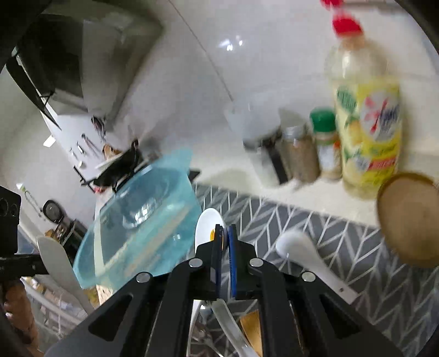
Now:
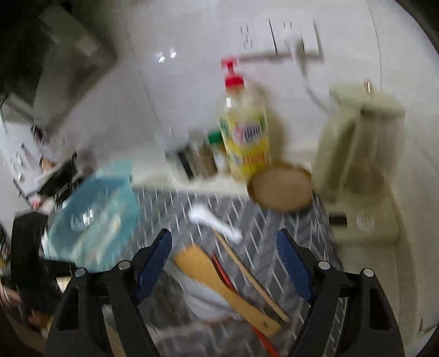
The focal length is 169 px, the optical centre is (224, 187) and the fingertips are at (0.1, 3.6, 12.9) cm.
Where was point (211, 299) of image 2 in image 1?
out of view
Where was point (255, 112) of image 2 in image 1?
[390, 81]
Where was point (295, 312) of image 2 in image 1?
out of view
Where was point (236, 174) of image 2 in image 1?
[353, 182]
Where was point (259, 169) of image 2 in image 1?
[388, 176]
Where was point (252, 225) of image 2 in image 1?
[372, 276]
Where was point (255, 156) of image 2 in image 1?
[388, 155]
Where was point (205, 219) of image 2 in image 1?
[301, 254]
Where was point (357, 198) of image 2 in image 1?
out of view
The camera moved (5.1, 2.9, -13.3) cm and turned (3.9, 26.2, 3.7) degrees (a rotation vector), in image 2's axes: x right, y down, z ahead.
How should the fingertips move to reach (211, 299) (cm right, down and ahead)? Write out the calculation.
Same point in image 1: out of view, so can't triangulate
Depth by eye ≈ 20.9 cm
Right of the camera ≈ -1.8 cm
Down from the camera ≈ 16.5 cm
Offset = (right, down, depth) − fingertips = (-1.8, 16.5, 20.9) − (0.1, 3.6, 12.9) = (-1.9, 12.9, 8.0) cm
Would the fingertips close on that exact spot? no
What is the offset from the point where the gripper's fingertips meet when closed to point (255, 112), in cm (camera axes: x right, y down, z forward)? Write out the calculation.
Same point in image 1: (390, 81)
Lens distortion: too large to triangulate
Depth by eye ≈ 28.0 cm
Right of the camera ≈ 5.7 cm
Down from the camera ≈ -13.6 cm
Offset = (right, down, depth) − fingertips = (5.7, -13.6, 28.0) − (0.1, 3.6, 12.9) = (5.6, -17.2, 15.1) cm
Would the fingertips close on that exact spot? no
